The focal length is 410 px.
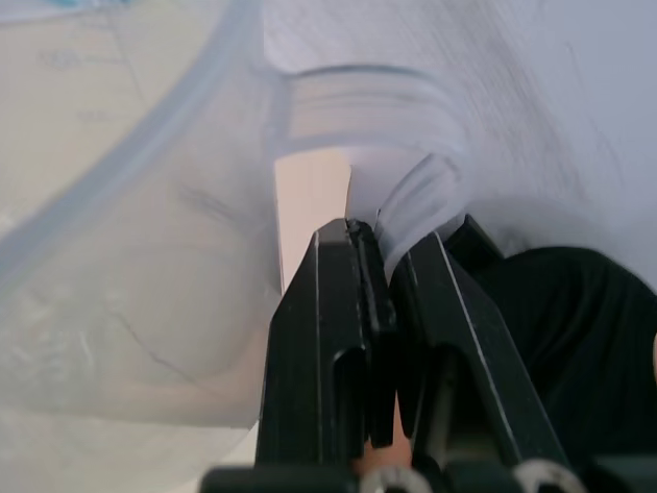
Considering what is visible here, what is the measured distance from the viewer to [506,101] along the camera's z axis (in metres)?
0.614

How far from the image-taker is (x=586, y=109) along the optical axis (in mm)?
580

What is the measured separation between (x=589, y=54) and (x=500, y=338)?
61.5cm

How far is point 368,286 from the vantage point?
0.066m

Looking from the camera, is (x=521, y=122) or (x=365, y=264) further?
(x=521, y=122)

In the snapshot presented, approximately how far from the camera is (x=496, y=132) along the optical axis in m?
0.660

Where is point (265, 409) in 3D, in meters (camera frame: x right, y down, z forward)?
(-0.010, 0.025, 0.062)

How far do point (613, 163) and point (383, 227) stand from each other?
71.9 cm

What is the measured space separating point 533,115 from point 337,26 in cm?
32.7

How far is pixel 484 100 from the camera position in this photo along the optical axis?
2.048 ft

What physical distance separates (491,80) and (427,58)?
10.2 cm

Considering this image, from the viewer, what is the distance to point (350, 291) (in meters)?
0.063

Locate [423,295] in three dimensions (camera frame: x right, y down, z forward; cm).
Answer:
(1.5, 0.8, 6.3)

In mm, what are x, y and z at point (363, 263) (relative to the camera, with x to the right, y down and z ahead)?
(6, 3, 69)

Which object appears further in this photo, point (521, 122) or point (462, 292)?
point (521, 122)

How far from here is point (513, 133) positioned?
65.3cm

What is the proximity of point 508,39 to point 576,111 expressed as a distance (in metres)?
0.151

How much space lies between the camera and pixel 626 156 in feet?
2.007

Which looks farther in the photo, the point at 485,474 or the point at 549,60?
the point at 549,60

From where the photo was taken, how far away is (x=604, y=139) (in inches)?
23.81

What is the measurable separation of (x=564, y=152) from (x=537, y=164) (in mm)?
45
